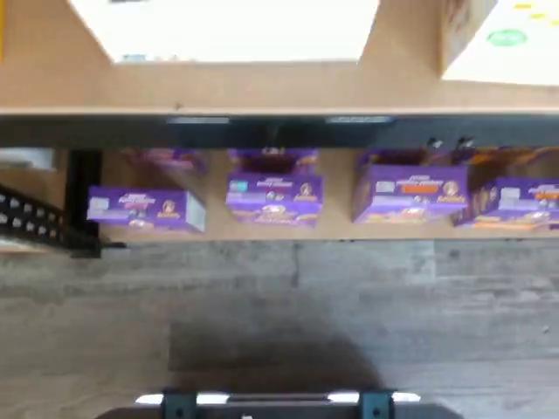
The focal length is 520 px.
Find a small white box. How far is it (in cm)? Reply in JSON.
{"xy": [136, 30], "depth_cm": 26.7}
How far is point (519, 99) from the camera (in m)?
0.302
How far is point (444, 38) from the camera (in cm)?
30.0
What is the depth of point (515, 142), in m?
0.356
